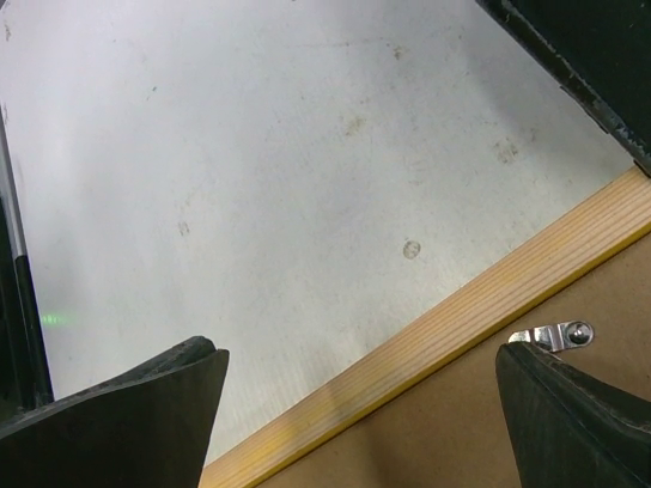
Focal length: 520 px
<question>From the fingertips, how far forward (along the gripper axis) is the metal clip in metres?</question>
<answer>0.005</answer>
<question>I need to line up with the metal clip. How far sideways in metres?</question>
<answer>0.059 right</answer>
